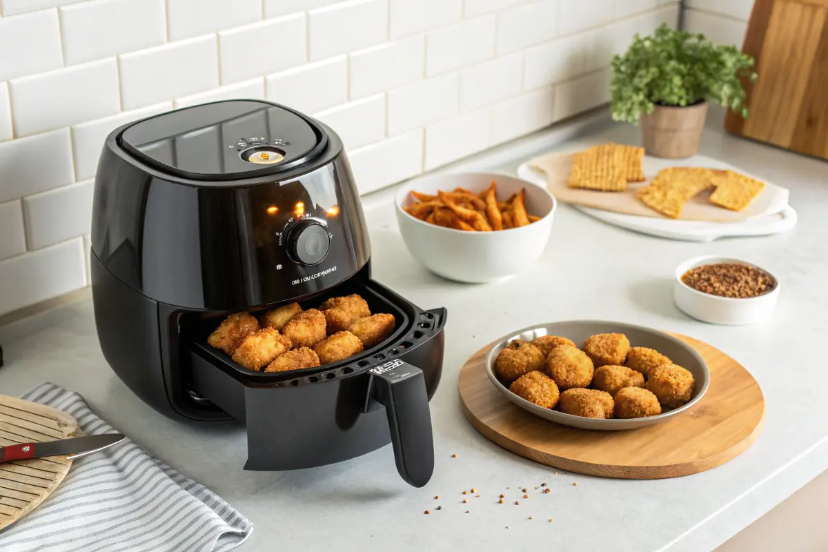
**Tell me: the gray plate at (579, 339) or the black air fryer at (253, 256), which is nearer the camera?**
The black air fryer

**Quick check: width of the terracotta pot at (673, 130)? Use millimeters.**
89 mm

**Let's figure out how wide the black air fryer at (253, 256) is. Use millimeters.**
258 mm

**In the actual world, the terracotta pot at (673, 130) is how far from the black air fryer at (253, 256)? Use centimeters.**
82.6 cm

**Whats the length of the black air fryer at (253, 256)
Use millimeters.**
400 mm

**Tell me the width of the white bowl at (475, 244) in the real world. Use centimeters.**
16.2 cm

